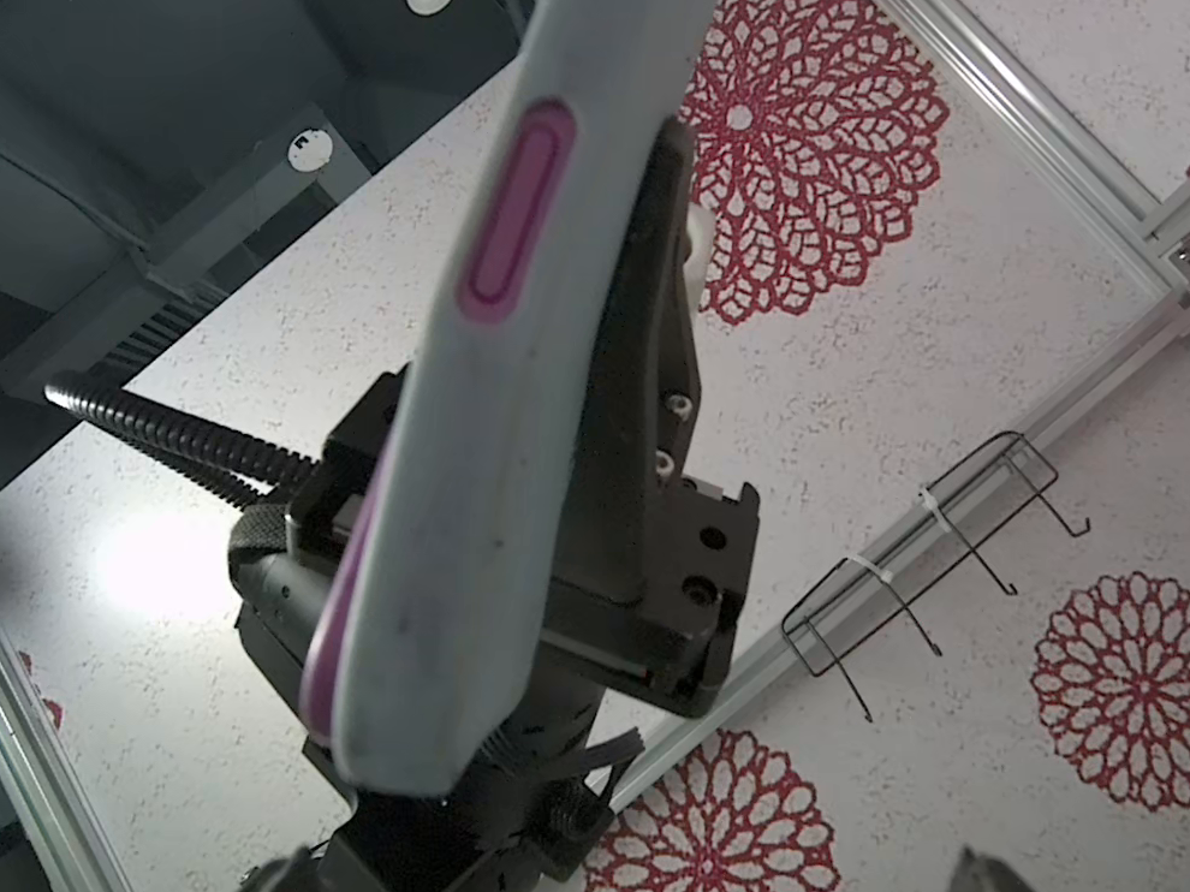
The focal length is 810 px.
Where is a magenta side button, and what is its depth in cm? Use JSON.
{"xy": [545, 131], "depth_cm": 7.6}
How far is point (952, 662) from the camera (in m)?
0.662
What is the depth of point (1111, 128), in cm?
67.0
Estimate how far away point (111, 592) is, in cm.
75.9
